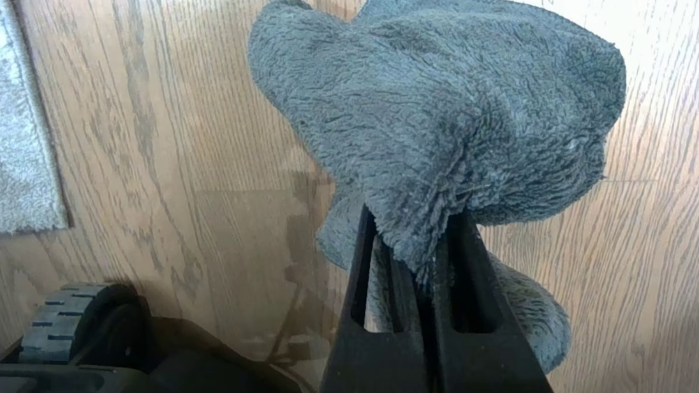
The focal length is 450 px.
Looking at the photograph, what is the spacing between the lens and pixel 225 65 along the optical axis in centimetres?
45.5

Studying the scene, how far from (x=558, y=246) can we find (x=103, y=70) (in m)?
0.517

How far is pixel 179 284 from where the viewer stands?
544 millimetres

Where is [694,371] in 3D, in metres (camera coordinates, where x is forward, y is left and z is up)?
(0.537, -0.439, -0.223)

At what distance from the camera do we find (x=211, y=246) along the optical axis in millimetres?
524

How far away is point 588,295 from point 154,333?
531mm

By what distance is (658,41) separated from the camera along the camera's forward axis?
416 mm

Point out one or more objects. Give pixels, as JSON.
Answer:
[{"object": "cloth", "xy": [444, 109]}]

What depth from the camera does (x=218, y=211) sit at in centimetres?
50.8

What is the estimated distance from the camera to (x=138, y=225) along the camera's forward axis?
0.522m

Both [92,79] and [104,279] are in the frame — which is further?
[104,279]

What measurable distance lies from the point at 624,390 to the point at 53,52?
30.23 inches

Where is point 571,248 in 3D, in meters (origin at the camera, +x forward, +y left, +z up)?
(0.492, -0.251, -0.059)

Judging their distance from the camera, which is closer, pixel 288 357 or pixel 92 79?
pixel 92 79

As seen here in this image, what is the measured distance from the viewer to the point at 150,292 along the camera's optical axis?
21.70 inches

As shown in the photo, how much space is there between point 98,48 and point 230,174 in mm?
174

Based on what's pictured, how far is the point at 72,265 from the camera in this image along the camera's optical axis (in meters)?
0.547

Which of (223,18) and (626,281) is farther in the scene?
(626,281)
